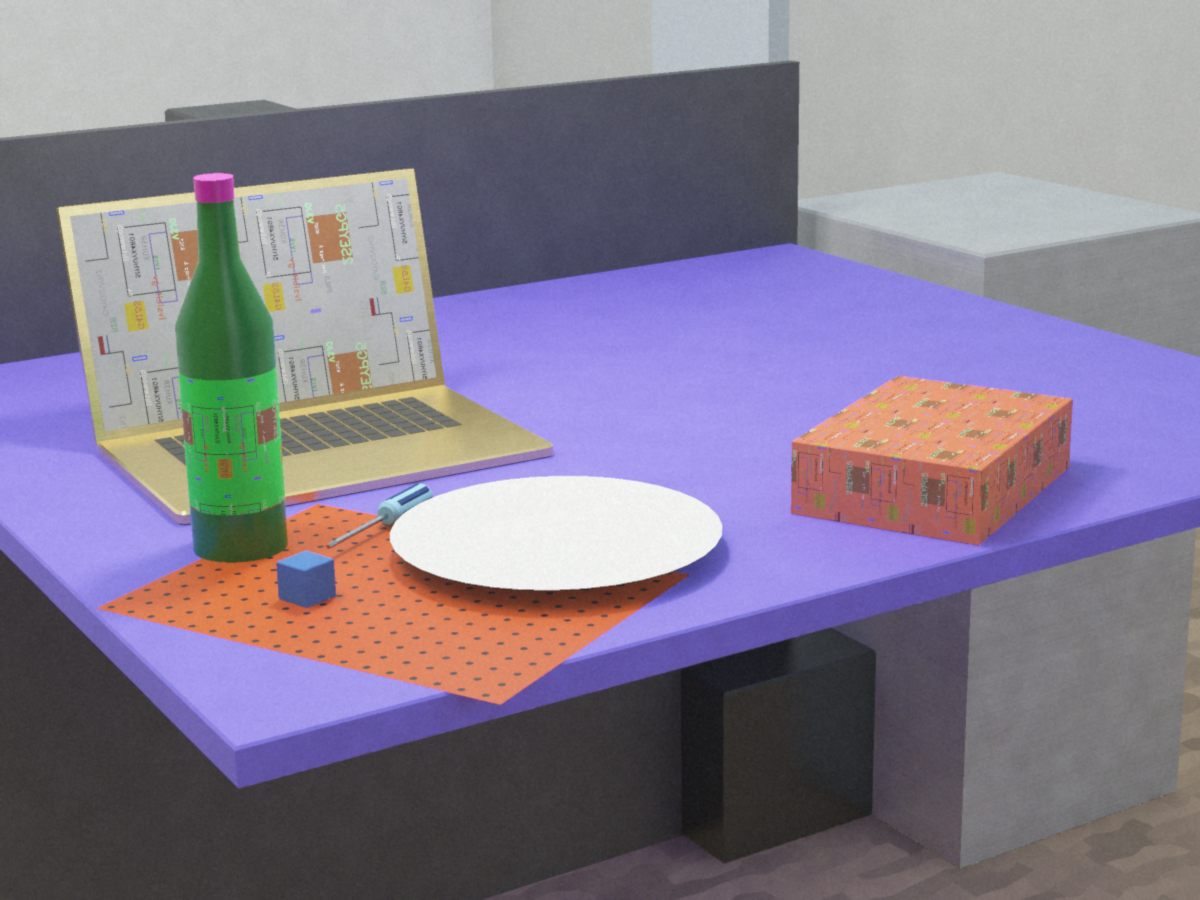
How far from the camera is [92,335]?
189.4 centimetres

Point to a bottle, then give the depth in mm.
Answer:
(229, 394), 1581 mm

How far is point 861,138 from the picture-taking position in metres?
4.493

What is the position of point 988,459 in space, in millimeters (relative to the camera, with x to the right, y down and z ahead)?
(310, 8, 1635)

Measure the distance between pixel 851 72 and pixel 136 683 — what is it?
3.280 m

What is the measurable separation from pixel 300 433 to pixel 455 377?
26.4 centimetres

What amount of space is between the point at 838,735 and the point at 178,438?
1.283 m

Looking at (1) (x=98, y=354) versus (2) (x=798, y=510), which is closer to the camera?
(2) (x=798, y=510)

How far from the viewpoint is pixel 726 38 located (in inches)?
129.86

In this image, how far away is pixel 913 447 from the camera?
1.668 m

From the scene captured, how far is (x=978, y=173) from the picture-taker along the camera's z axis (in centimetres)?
433.4

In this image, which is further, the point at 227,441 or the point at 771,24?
the point at 771,24

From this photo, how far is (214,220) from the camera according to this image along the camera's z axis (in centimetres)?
156.3

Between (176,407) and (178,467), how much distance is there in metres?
0.127

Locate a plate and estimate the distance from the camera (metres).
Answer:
(556, 532), 1.665 metres

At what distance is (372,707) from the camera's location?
1.360 metres

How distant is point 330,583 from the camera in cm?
154.3

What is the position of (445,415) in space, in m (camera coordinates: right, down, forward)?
(-0.148, -0.033, 1.957)
